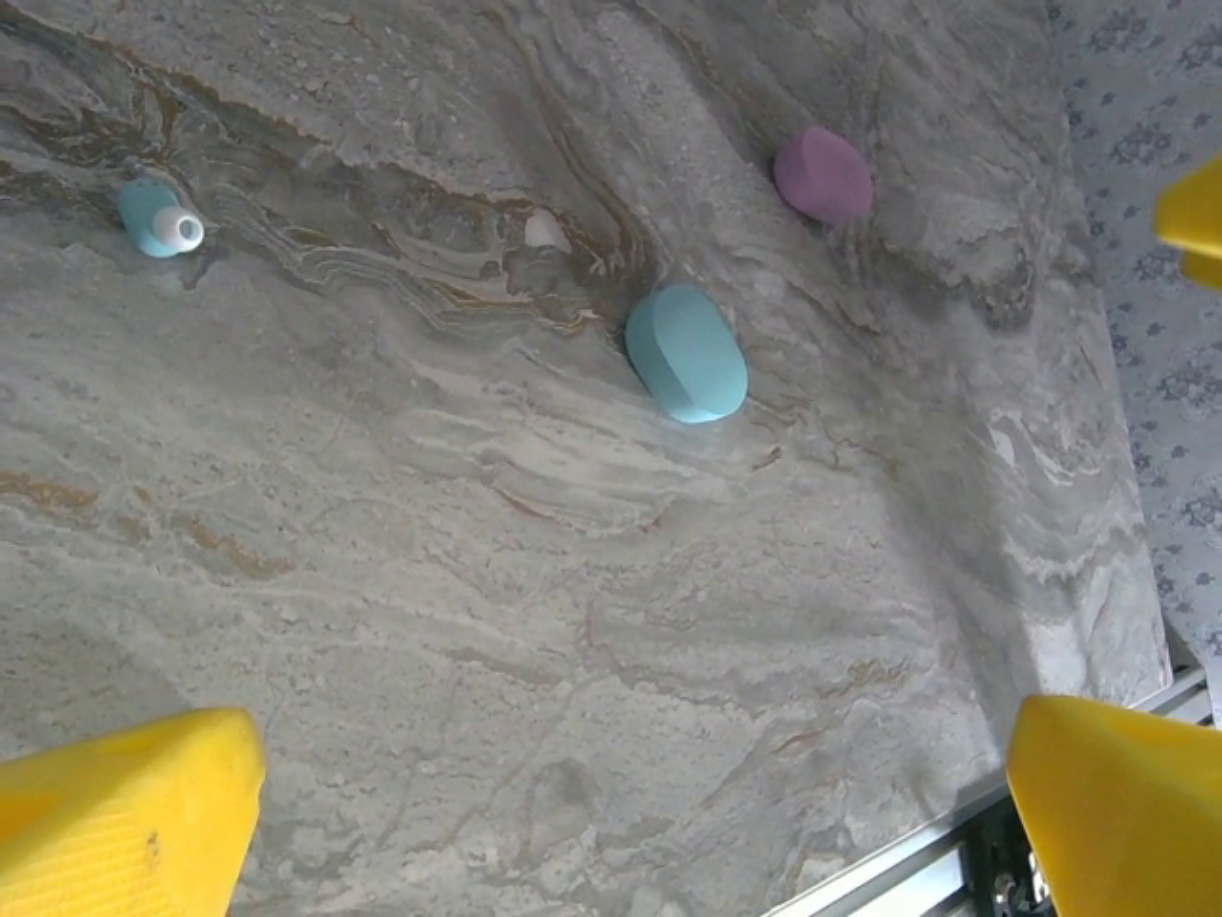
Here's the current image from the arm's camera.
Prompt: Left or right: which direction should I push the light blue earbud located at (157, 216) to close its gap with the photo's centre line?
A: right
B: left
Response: A

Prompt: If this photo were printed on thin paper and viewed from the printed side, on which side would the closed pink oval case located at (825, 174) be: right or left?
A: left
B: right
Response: B

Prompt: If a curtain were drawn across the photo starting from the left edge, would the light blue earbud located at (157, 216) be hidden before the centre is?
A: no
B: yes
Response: B

